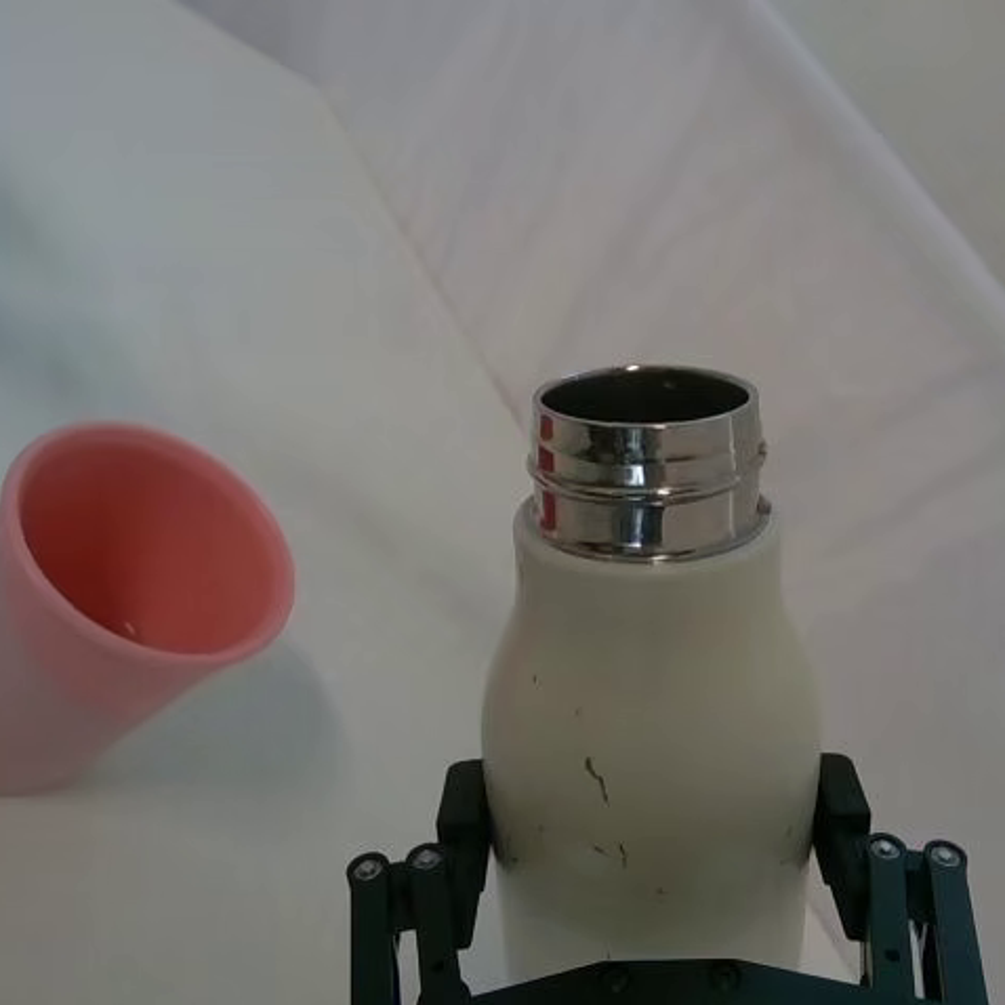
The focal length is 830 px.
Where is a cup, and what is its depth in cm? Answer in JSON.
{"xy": [129, 568], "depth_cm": 22.5}
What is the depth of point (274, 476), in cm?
36.5
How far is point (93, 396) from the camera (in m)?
0.311
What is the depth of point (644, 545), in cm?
12.8
